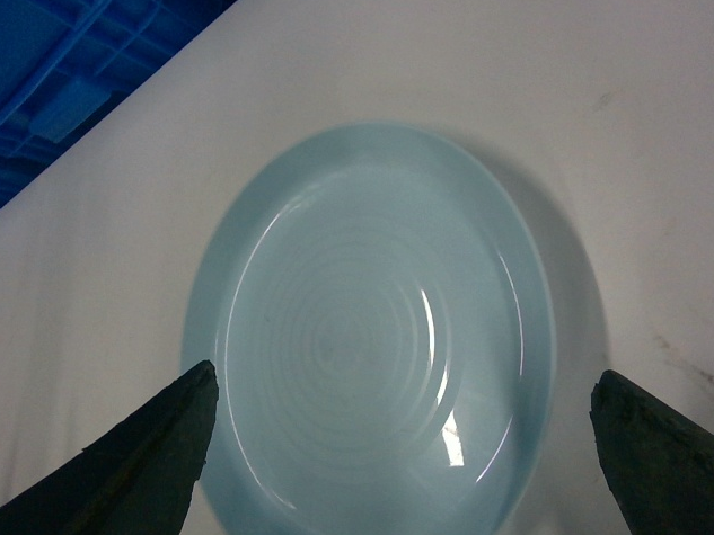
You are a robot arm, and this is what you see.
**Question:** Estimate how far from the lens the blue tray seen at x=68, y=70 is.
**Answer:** 36.8 centimeters

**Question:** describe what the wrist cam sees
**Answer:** A shiny pale blue round dish sits on a whitish surface between two dark gripper fingers, with part of a blue plastic item in the top left corner.

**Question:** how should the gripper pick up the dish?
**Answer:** gently by the rim, it may be breakable

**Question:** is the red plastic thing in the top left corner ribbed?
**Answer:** It has ribs, but it's blue, not red.

